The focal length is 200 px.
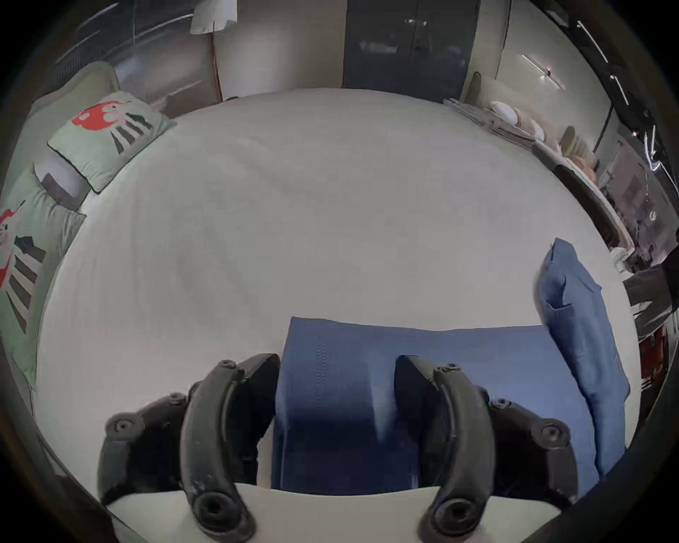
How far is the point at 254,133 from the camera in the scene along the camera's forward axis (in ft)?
0.896

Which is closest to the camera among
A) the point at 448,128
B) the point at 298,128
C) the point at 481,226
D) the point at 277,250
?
the point at 277,250

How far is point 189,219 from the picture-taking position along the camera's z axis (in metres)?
0.160

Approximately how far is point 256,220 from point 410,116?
461 mm

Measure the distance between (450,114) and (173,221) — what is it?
2.707 ft

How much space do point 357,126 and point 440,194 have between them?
0.214 m

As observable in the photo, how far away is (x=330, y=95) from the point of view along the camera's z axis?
47.5cm

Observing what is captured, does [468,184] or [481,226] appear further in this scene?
[468,184]

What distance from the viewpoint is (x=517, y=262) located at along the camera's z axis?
15.0 centimetres

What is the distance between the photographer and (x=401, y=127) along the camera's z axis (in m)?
0.309

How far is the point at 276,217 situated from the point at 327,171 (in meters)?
0.084

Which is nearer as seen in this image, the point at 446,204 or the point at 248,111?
the point at 446,204

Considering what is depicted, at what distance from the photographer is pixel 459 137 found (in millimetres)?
328

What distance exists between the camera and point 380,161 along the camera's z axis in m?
0.217

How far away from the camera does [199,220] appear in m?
0.158

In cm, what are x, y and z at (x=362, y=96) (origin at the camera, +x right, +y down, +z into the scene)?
(7.3, -57.3, 49.2)

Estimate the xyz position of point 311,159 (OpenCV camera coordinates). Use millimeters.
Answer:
(-34, -133, 214)

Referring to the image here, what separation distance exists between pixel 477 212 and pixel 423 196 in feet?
0.216

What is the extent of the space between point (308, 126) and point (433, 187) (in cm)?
24.0

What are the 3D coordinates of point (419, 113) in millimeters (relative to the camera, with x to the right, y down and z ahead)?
(220, -435, 412)

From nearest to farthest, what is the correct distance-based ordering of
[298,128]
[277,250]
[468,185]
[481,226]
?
1. [277,250]
2. [481,226]
3. [468,185]
4. [298,128]

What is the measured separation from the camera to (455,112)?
0.539m

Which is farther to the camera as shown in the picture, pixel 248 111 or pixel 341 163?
pixel 248 111
